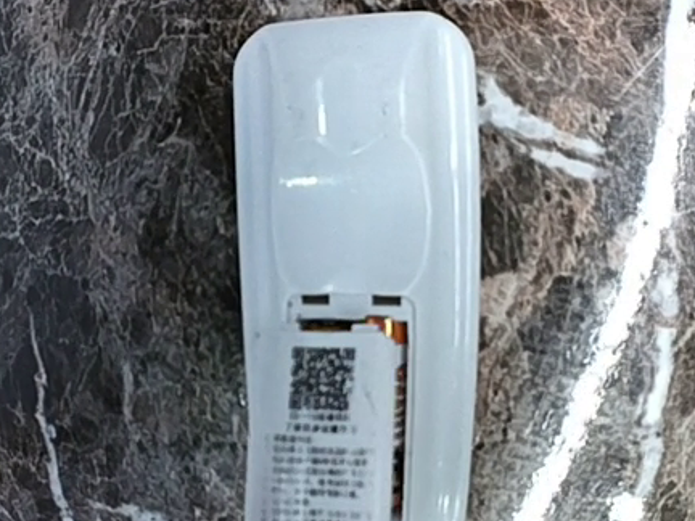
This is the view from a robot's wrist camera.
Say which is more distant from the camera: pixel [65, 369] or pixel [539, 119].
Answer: Pixel [65, 369]
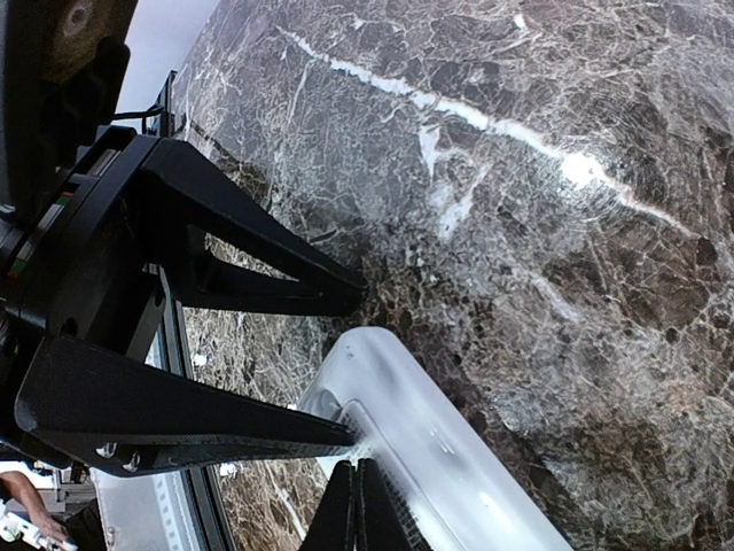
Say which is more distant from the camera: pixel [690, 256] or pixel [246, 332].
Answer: Pixel [246, 332]
